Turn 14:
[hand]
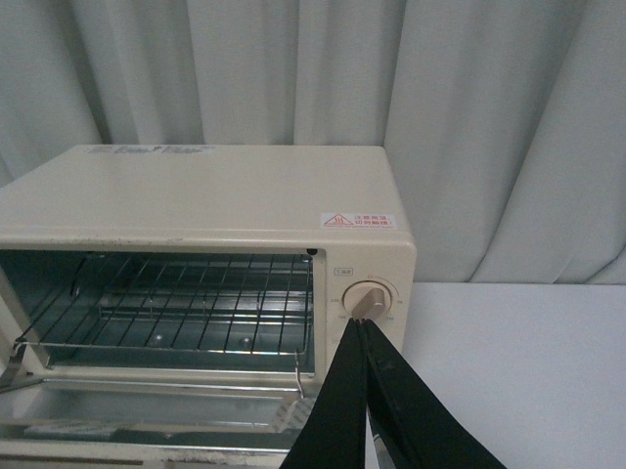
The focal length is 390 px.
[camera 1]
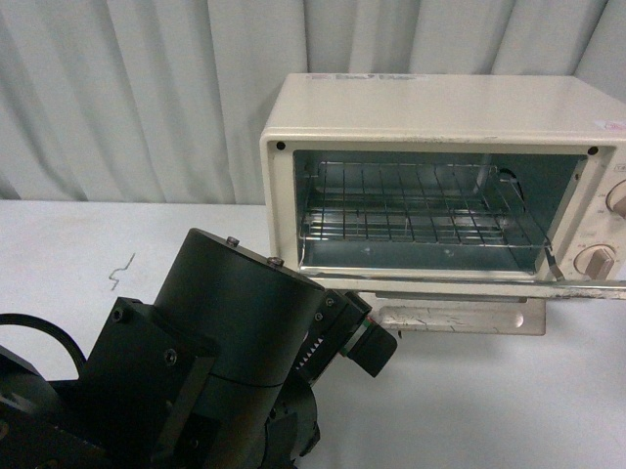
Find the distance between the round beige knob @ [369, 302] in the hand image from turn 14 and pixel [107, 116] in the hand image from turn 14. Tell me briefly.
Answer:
Best guess: 15.1 inches.
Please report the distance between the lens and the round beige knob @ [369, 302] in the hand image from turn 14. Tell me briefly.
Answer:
About 11.0 inches.
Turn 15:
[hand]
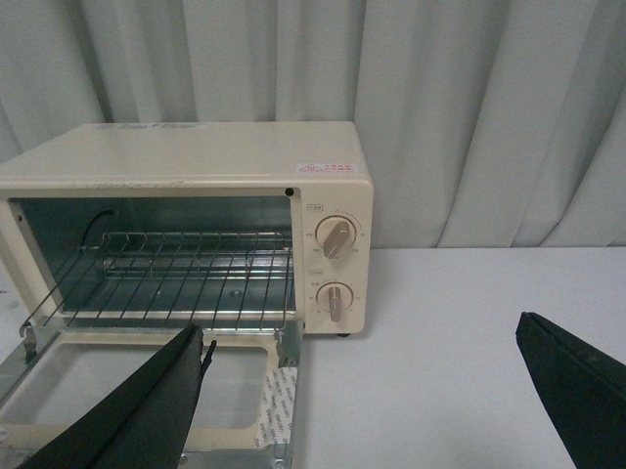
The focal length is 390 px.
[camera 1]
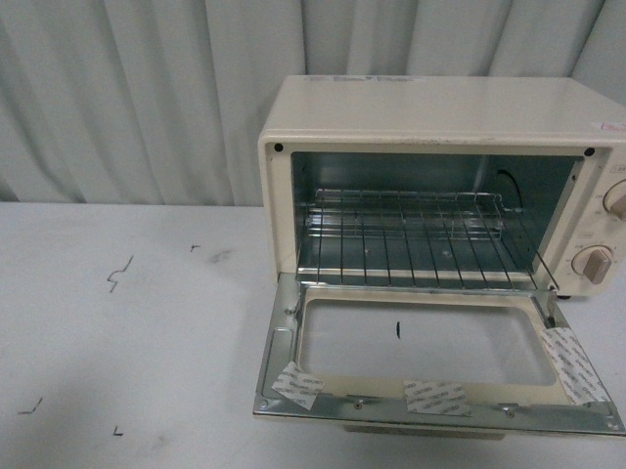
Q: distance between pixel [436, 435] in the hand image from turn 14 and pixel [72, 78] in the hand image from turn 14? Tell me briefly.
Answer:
About 19.4 inches.
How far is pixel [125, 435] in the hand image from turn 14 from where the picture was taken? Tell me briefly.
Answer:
I'd estimate 8.5 inches.
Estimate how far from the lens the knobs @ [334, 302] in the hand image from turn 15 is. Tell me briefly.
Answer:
Around 15.1 inches.
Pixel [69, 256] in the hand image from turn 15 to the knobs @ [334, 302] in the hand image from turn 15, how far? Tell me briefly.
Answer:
Around 11.9 inches, point to point.
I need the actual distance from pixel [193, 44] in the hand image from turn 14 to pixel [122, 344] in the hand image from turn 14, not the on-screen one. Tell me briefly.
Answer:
About 12.4 inches.
